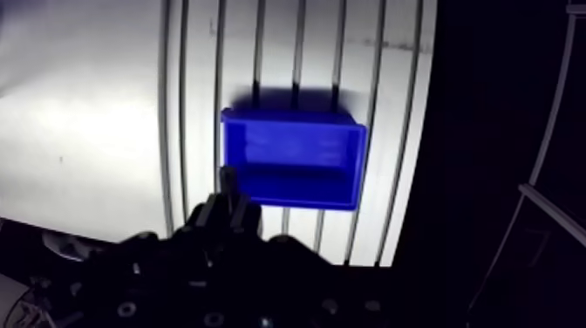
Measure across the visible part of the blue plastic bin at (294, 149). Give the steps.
Actual span ≈ 16.7 cm
Edge pixels: (225, 154), (362, 162)
Apparent span = √((362 - 225)² + (162 - 154)²) = 137 px
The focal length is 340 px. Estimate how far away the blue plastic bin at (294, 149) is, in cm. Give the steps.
Distance from the camera = focal length · actual span / apparent span = 340 · 16.7 / 137 = 41.4 cm
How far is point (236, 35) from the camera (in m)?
0.391
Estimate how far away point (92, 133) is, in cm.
43.0
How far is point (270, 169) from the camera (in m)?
0.453
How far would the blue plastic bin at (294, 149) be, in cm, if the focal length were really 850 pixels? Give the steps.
Distance from the camera = focal length · actual span / apparent span = 850 · 16.7 / 137 = 103.6 cm
